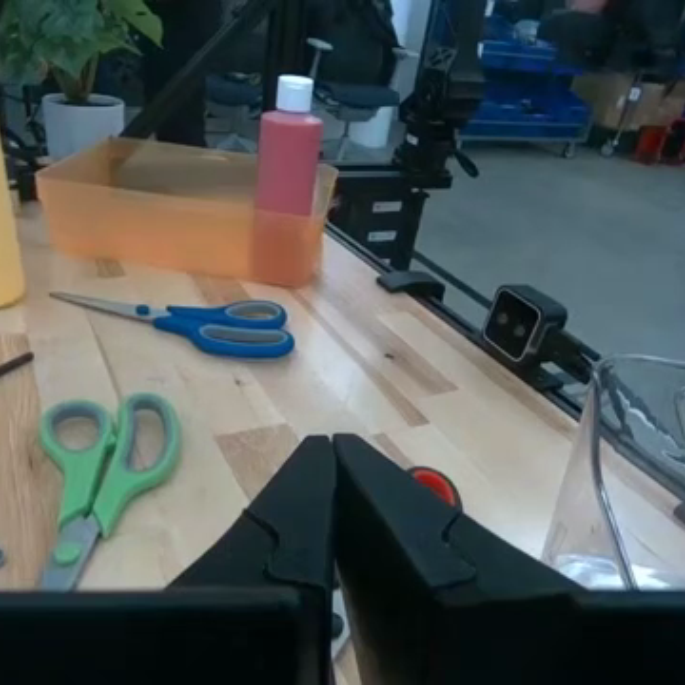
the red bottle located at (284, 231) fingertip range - 41.7 centimetres
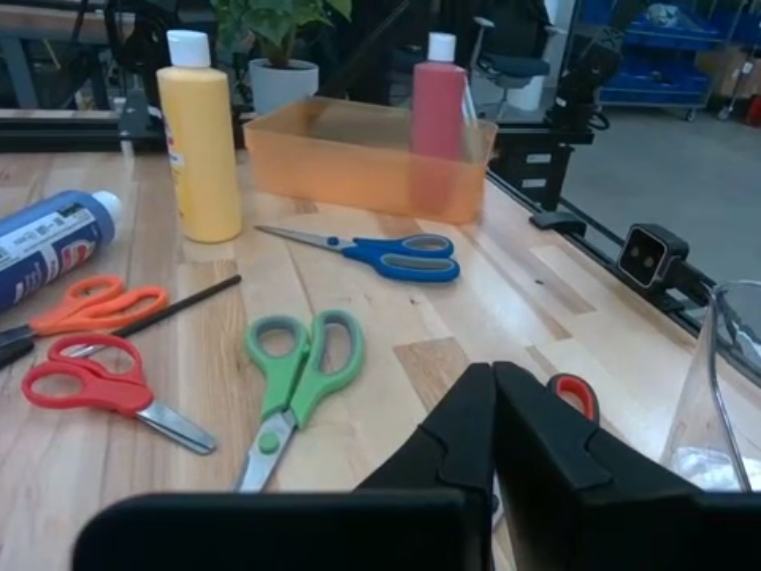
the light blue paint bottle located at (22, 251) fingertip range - 36.7 centimetres
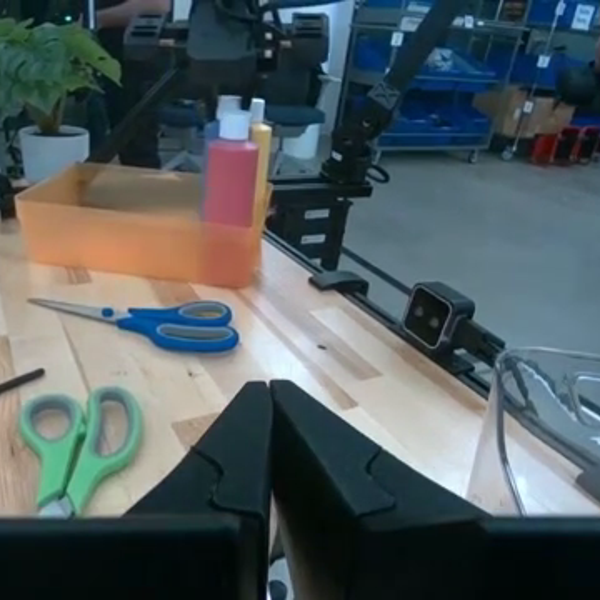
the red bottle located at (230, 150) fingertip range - 41.2 centimetres
